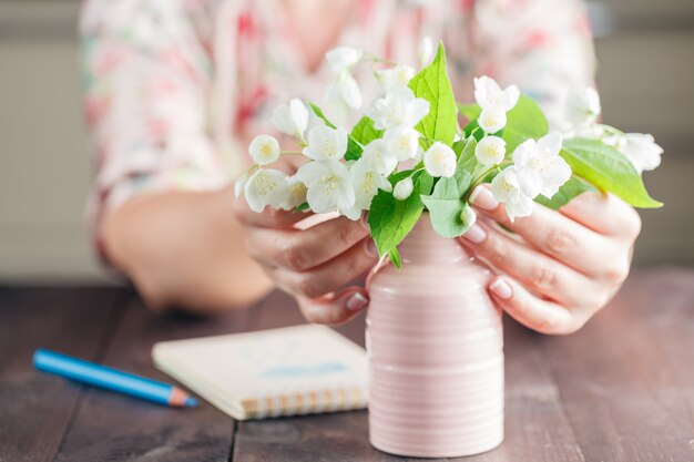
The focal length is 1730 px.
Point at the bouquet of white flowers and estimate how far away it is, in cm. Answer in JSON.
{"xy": [439, 154], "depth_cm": 99.5}
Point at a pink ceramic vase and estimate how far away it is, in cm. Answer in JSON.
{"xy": [435, 351], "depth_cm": 107.4}
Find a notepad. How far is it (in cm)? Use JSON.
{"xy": [269, 371], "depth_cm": 126.5}
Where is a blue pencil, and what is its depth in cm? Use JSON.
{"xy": [111, 379], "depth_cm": 126.4}
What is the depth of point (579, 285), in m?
1.167
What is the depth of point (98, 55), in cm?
169.9
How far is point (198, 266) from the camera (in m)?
1.494
